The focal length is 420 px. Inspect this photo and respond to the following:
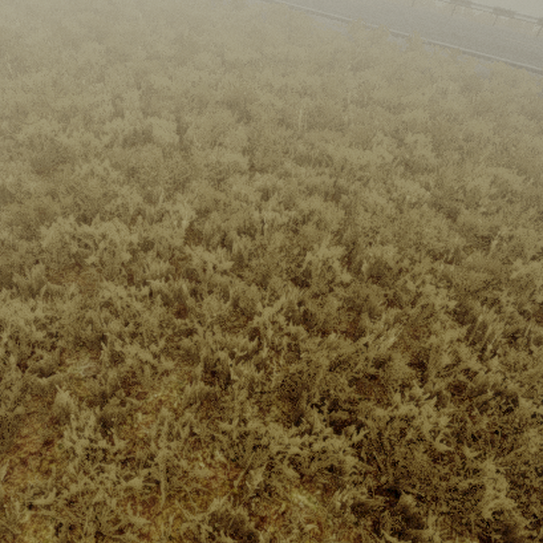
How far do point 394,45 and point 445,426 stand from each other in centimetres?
1449

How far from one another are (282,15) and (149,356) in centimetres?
1413

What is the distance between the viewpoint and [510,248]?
605 cm

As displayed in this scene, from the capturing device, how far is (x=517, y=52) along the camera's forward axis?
636 inches

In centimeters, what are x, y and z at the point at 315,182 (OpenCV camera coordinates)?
(67, -140, 663)

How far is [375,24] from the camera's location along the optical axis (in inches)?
644

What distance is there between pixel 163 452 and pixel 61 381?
141 cm

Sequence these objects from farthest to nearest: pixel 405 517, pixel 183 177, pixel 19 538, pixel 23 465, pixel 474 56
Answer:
pixel 474 56 > pixel 183 177 > pixel 405 517 > pixel 23 465 > pixel 19 538

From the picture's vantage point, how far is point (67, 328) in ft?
12.3

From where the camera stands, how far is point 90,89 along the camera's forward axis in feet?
25.3

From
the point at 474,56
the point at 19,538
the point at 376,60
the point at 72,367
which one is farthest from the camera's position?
the point at 474,56

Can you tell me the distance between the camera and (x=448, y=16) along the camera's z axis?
20451 mm

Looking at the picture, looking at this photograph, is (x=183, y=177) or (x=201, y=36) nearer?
(x=183, y=177)

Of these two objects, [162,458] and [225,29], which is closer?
[162,458]

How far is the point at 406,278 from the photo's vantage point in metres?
4.80

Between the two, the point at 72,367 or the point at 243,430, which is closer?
the point at 243,430

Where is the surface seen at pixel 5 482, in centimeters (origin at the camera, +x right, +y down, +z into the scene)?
(-195, 154, 308)

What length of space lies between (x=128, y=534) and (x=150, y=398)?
116 cm

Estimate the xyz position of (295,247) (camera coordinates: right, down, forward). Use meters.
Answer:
(0.26, -0.29, 4.96)

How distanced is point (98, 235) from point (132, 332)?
150cm

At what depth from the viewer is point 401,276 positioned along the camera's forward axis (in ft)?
16.7

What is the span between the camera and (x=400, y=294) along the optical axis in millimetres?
5113

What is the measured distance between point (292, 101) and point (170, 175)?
4.01 metres
